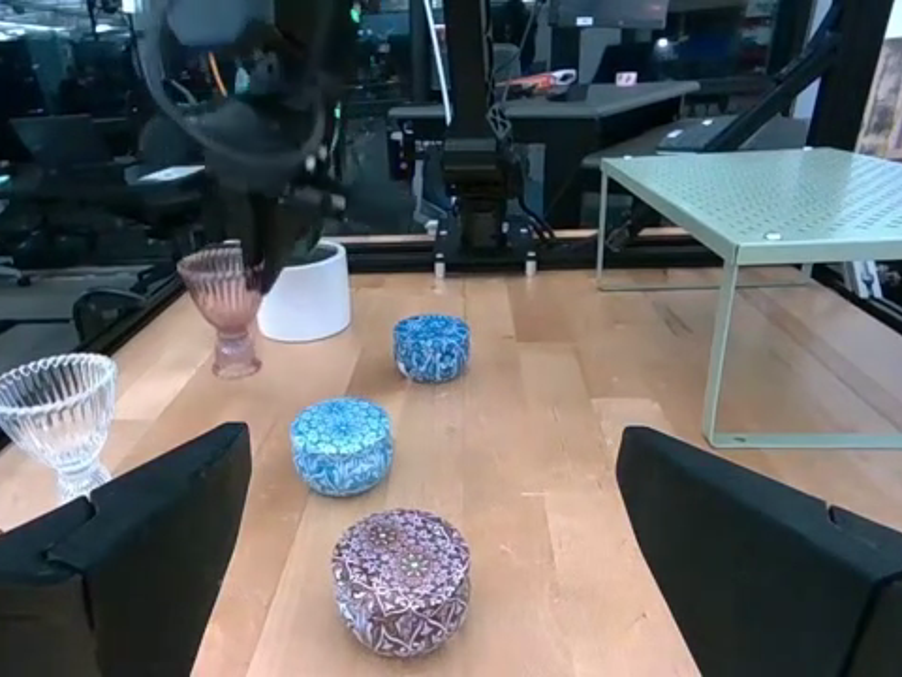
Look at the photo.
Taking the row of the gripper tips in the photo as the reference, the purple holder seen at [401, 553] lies below it.
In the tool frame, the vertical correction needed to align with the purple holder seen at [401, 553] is 5.0 in down.
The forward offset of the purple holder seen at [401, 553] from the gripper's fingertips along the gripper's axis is 5.1 in.
